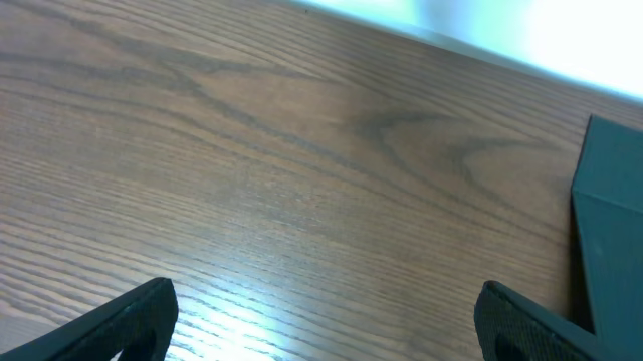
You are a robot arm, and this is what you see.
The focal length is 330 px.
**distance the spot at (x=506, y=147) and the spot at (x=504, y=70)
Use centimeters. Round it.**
8 cm

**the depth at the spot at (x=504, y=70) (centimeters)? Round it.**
32 cm

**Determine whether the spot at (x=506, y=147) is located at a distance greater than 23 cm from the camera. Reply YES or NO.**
YES

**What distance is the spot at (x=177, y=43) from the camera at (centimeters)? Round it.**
32 cm

